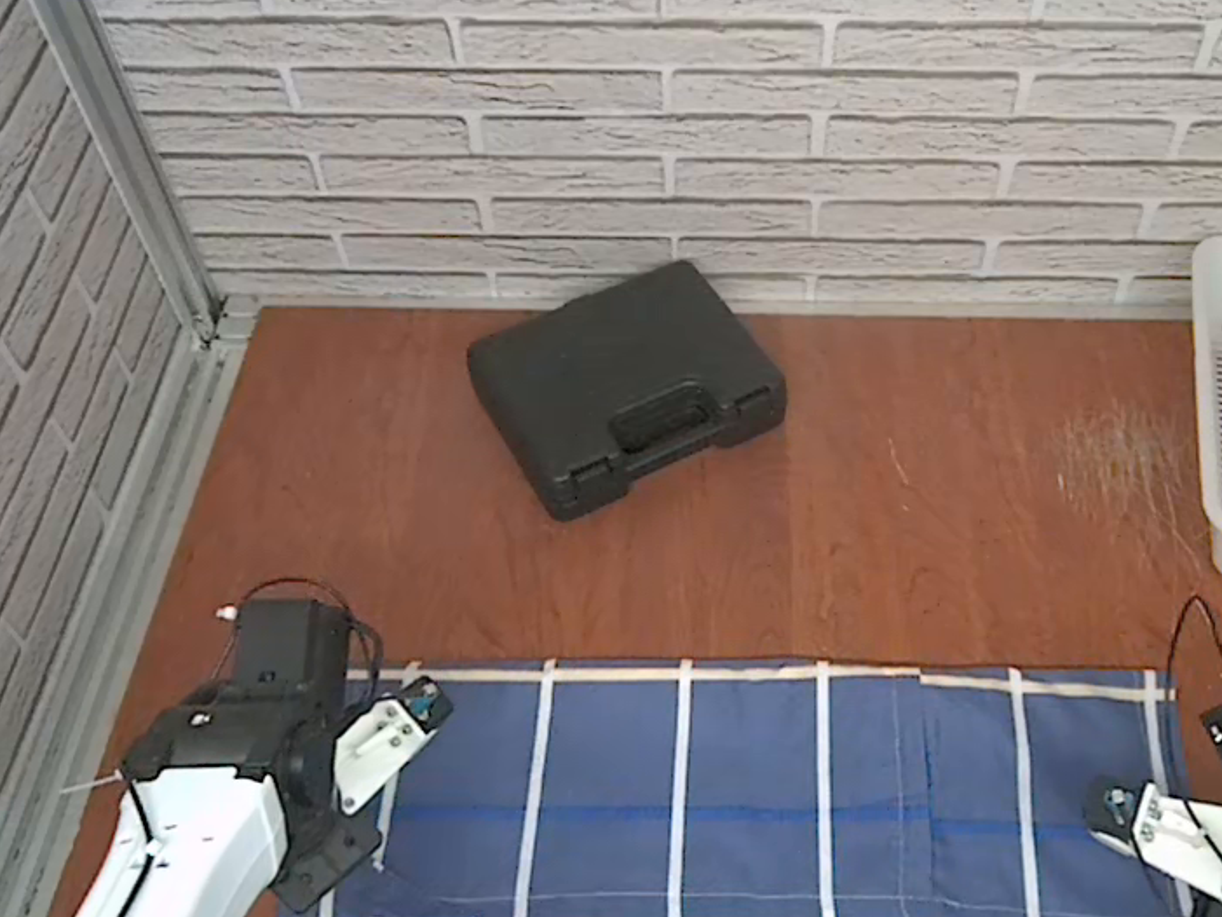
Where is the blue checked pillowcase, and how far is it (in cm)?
(724, 795), 92.2 cm
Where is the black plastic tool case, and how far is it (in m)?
(619, 380), 1.132 m
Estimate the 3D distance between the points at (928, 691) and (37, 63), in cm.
84.3
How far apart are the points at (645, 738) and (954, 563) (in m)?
0.30
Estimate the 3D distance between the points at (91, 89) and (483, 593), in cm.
52.7
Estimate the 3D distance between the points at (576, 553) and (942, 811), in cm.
36.4
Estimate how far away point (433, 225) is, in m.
1.19
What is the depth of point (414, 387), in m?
1.17
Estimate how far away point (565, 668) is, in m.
0.97
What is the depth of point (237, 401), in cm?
116.8
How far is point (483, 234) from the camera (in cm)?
120.5
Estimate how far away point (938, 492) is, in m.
1.10
